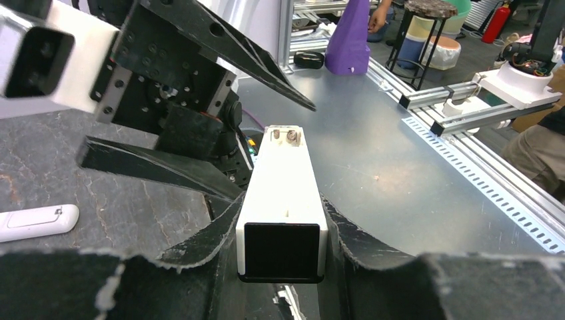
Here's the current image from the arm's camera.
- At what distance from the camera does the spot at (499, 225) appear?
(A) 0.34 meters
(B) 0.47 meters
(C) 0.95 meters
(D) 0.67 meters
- (B) 0.47 meters
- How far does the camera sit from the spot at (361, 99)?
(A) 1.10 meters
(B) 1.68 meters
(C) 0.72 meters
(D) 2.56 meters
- (C) 0.72 meters
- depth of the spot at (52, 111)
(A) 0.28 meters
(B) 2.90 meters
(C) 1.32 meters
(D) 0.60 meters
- (D) 0.60 meters
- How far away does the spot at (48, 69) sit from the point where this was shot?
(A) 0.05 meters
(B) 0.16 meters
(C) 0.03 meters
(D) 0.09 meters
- (B) 0.16 meters
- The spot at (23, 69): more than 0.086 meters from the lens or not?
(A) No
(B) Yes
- (B) Yes
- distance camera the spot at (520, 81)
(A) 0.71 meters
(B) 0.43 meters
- (A) 0.71 meters
